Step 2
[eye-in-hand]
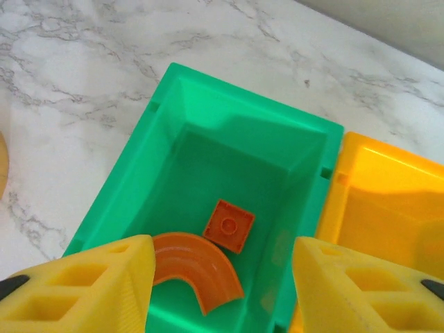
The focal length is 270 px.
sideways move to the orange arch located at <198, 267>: Left 2 cm
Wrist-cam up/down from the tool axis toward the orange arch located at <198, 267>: Down
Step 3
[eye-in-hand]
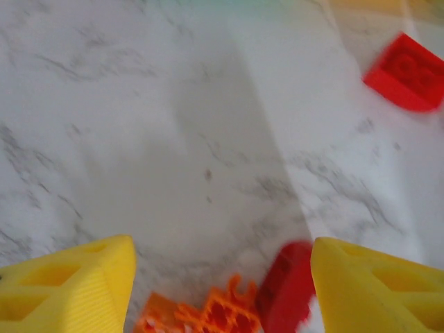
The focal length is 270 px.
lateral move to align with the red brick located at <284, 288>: Right 3 cm
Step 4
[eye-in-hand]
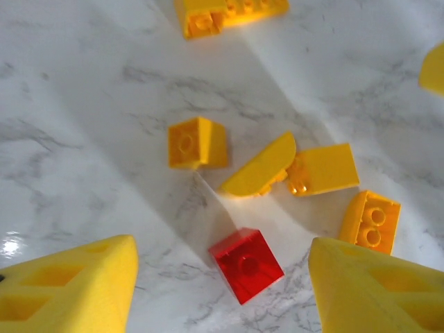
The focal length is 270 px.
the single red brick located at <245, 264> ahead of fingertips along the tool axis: 4 cm
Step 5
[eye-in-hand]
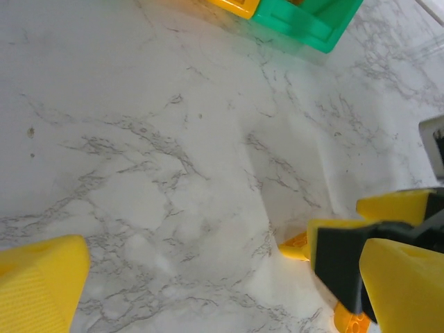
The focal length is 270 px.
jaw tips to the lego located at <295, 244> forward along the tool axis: 13 cm
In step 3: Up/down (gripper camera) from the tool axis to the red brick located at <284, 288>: Down
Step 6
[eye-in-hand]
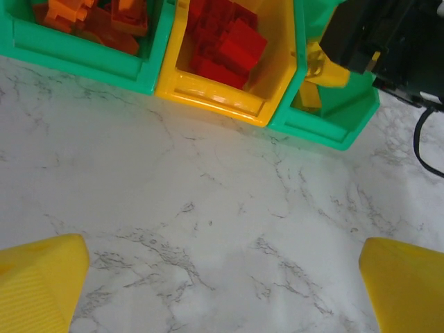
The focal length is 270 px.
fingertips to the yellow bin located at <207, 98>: 19 cm
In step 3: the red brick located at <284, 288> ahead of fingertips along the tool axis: 3 cm
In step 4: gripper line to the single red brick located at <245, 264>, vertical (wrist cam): Down 6 cm
